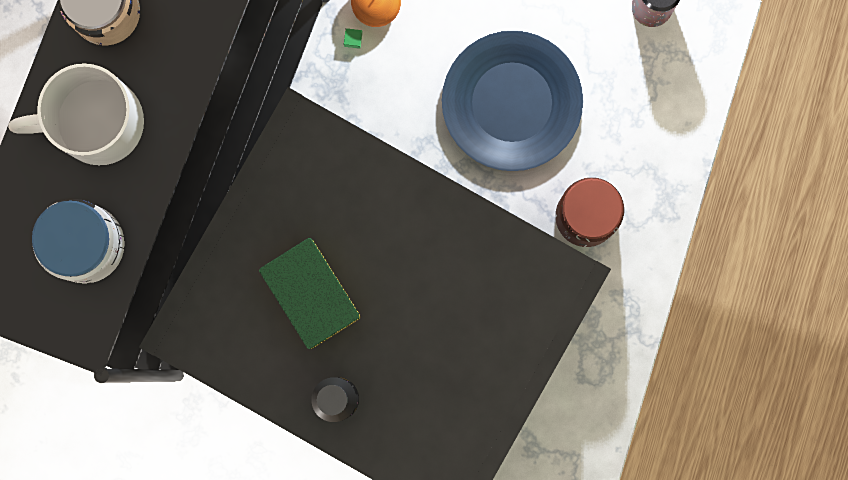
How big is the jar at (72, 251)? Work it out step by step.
Real span ≈ 7.6 cm
Edge pixels: (60, 277), (95, 206)
Apparent span = √((95 - 60)² + (277 - 206)²) = 79 px
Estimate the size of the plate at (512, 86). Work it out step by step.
Real span ≈ 17.8 cm
Edge pixels: (512, 30), (512, 170)
Apparent span = 170 - 30 = 140 px
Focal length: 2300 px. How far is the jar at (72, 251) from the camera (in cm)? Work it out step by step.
Depth = focal length · real span / apparent span = 2300 · 7.6 / 79 = 221.3 cm
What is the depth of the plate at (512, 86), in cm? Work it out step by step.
Depth = focal length · real span / apparent span = 2300 · 17.8 / 140 = 292.4 cm
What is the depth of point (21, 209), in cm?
228.2
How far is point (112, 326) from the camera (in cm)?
227.4
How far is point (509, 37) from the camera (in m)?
2.915
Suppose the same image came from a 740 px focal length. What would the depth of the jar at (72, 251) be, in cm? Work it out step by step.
Depth = focal length · real span / apparent span = 740 · 7.6 / 79 = 71.2 cm
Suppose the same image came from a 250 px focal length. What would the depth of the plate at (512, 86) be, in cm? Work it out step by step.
Depth = focal length · real span / apparent span = 250 · 17.8 / 140 = 31.8 cm
